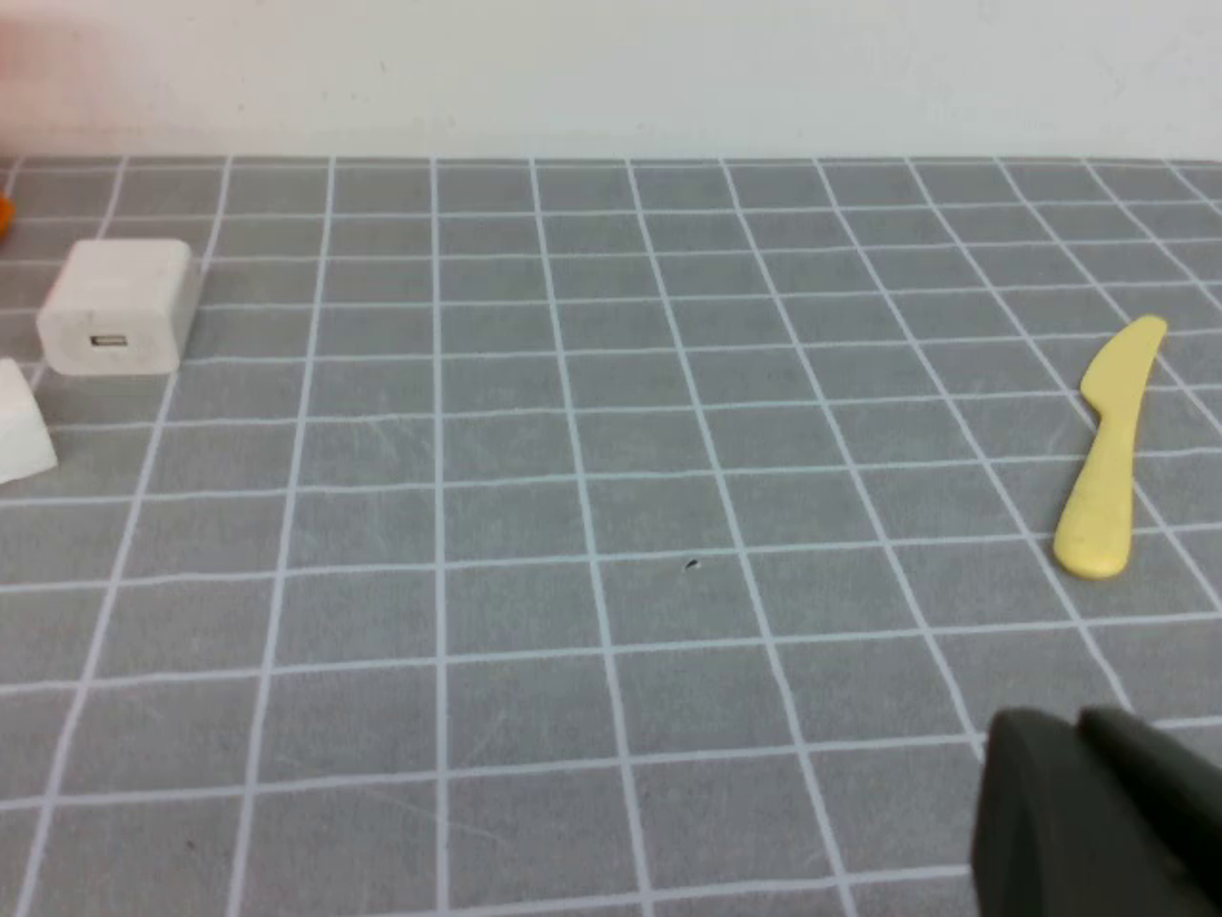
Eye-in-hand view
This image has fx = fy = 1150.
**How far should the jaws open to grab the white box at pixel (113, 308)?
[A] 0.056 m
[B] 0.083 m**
[A]

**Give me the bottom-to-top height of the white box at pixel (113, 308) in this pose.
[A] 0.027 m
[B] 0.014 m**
[A]

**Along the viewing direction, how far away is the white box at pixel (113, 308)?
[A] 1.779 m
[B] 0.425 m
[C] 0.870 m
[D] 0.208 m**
[B]

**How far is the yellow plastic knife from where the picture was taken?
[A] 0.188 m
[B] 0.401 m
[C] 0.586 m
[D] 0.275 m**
[B]

